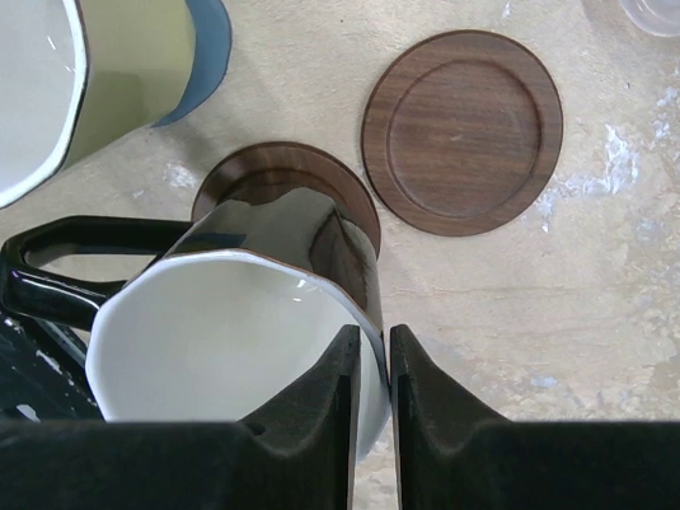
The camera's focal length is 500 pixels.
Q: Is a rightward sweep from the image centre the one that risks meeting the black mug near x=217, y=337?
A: no
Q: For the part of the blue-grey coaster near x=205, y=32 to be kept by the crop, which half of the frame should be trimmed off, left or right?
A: right
